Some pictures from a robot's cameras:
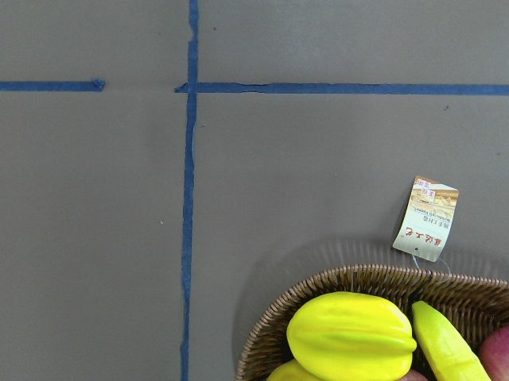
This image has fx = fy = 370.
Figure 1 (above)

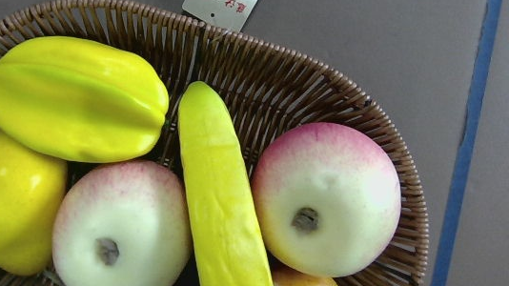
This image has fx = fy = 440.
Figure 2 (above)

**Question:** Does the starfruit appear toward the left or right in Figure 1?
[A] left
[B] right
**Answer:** [B] right

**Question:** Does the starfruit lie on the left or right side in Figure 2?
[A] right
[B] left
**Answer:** [B] left

